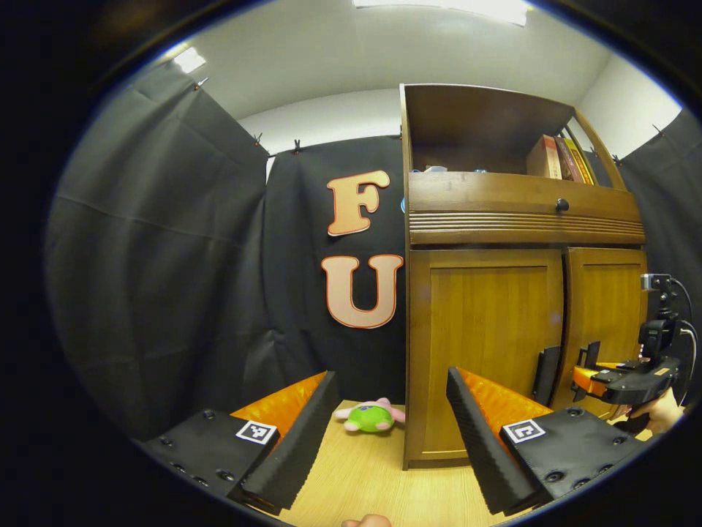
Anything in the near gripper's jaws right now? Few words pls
No, jaws are empty

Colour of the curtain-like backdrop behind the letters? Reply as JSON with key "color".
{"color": "black"}

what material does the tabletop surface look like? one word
Wood

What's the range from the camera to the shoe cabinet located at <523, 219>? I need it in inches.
around 12 in

